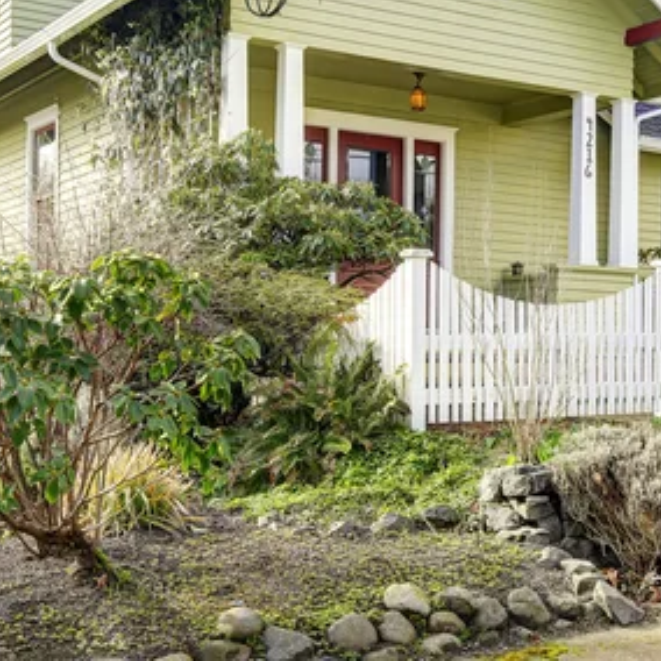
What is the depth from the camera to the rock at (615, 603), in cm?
515.6
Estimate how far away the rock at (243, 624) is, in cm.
445.7
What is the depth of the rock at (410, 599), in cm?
480.5
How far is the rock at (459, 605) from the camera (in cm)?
488.7
